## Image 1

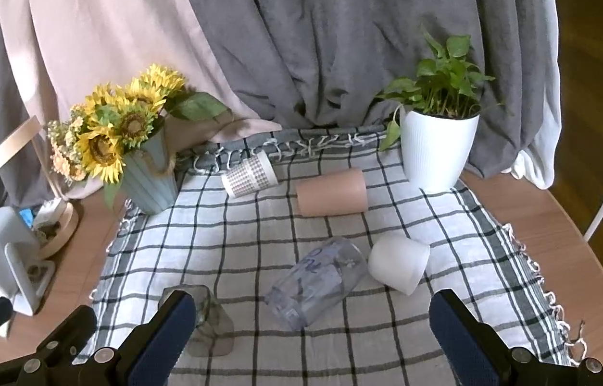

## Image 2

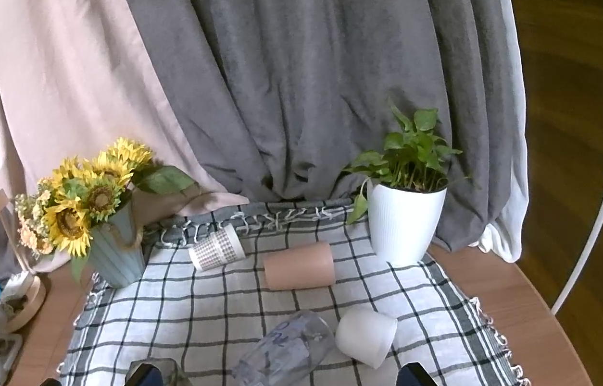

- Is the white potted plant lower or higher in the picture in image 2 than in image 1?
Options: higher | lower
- lower
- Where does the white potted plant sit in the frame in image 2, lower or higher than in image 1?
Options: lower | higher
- lower
